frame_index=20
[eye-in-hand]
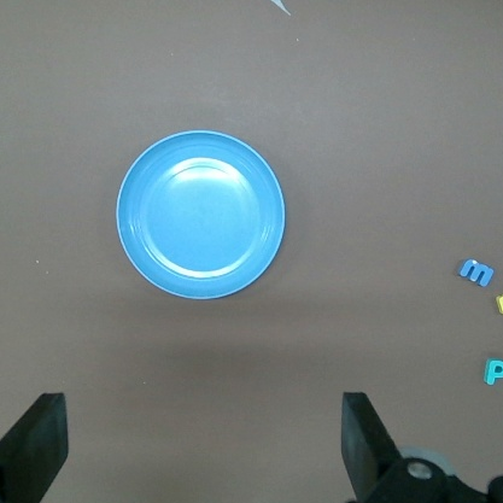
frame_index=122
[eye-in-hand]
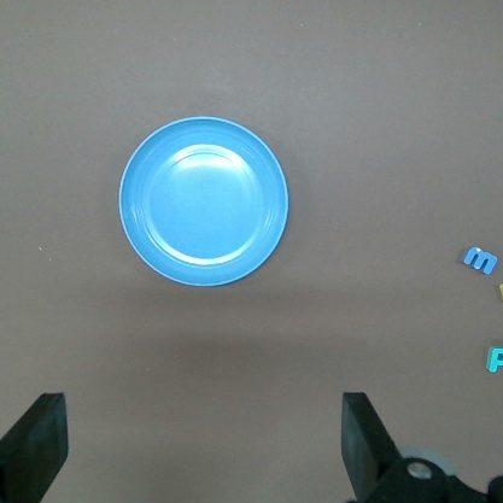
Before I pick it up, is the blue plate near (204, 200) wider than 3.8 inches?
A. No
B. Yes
B

